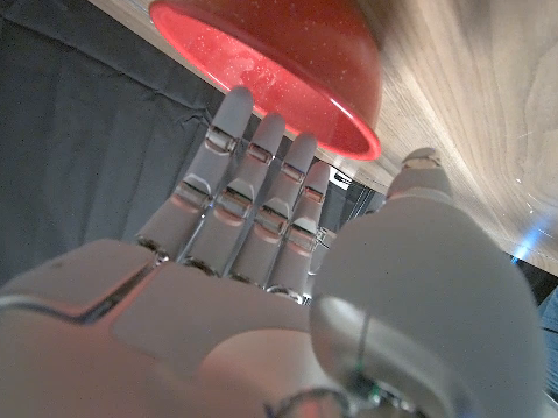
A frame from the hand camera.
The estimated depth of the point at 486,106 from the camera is 164 millimeters.
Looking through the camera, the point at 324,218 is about 1147 millimeters away.
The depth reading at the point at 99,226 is 691 millimeters.
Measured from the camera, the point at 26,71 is 516 millimeters away.
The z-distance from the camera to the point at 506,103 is 152 millimeters.
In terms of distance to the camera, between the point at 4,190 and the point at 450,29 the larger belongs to the point at 4,190.
